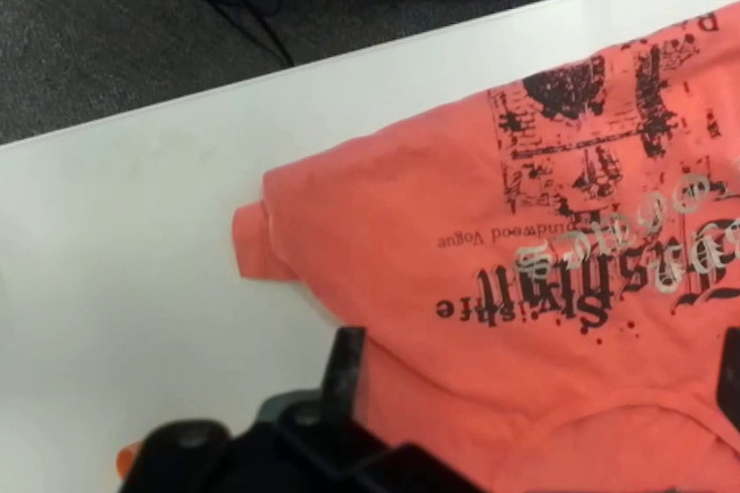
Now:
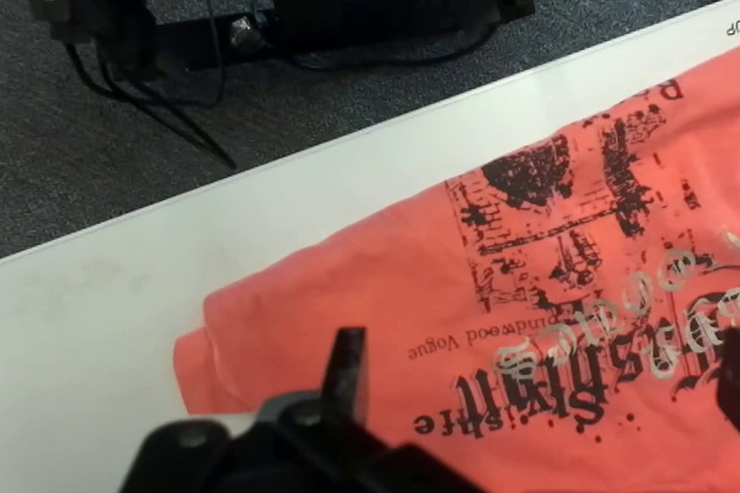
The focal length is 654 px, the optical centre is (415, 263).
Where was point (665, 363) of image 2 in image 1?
[669, 279]
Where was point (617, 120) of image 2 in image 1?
[653, 46]
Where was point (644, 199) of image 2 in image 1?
[669, 123]
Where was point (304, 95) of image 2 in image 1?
[359, 16]
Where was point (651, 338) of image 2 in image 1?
[659, 254]
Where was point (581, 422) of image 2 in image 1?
[586, 324]
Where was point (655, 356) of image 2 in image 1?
[661, 271]
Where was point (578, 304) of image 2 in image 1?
[595, 214]
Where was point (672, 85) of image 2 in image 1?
[710, 17]
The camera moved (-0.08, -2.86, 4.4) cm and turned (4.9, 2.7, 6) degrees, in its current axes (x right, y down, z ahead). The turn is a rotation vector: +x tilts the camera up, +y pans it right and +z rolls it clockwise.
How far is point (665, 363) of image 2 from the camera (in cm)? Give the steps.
Match in image 1: (669, 279)
Lens distortion: small
Corrected for the turn = (669, 279) rotated by (-4.9, -2.7, -6) degrees = (638, 310)
Shift in y = 310 - 363 = -53 px
Pixels from centre = 310 - 263 = 47 px
Depth = (focal length * move down - pixels from centre * move ahead) / shift = (654 * (-2.86) - 47 * 4.4) / (-53) = (-1870.44 - 206.8) / (-53) = -2077.24 / (-53) = 39.2 cm
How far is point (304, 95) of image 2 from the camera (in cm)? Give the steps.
Match in image 1: (359, 16)
Lens distortion: small
Corrected for the turn = (359, 16) rotated by (-4.9, -2.7, -6) degrees = (308, 85)
Shift in y = 85 - 95 = -10 px
Pixels from centre = 85 - 263 = -178 px
Depth = (focal length * move down - pixels from centre * move ahead) / shift = (654 * (-2.86) - (-178) * 4.4) / (-10) = (-1870.44 - (-783.2)) / (-10) = -1087.24 / (-10) = 108.7 cm
